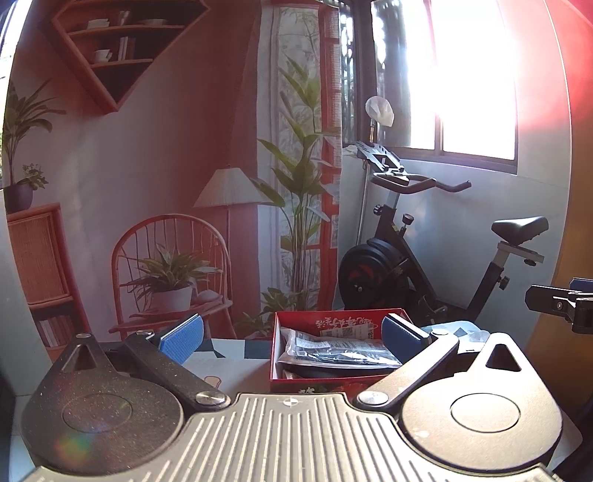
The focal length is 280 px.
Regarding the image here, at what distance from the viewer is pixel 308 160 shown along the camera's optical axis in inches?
40.27

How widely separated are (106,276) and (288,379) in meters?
0.664

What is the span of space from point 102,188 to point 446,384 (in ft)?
2.844

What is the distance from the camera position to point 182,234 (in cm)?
84.2

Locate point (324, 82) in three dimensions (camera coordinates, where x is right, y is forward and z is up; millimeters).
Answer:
(135, 963, 678)

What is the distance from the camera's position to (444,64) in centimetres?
118.3

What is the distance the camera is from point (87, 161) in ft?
1.991

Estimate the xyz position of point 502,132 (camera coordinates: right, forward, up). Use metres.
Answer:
(1.091, 1.021, 0.612)

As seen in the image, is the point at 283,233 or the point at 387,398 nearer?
the point at 387,398

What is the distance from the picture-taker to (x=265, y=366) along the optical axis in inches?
24.71

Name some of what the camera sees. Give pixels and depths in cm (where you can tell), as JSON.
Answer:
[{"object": "red cardboard box", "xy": [276, 349], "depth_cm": 51.7}, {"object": "exercise bike", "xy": [408, 260], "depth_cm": 121.0}, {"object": "tabletop", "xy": [230, 362], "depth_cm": 63.9}, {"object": "bright window", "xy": [474, 82]}, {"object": "clear plastic bag", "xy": [334, 350]}]

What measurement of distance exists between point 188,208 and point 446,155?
1357 millimetres

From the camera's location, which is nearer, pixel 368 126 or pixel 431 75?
pixel 431 75

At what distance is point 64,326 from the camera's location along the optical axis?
655mm

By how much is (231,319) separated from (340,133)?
2.851 feet

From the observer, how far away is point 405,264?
1.221 meters

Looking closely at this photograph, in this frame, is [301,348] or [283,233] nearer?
[301,348]

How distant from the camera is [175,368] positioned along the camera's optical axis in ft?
0.238
